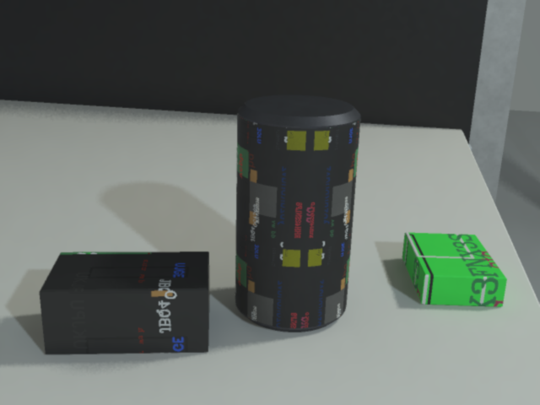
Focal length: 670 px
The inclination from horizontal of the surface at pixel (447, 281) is 89 deg.
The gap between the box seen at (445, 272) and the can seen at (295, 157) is 4.7 cm.
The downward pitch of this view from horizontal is 20 deg.
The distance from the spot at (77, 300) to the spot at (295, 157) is 13.1 cm.
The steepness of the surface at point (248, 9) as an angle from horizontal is 90 deg.
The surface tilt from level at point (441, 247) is 0 deg.
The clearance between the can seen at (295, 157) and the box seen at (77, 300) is 1.5 cm.
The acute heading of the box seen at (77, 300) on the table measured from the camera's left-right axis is 4 deg.
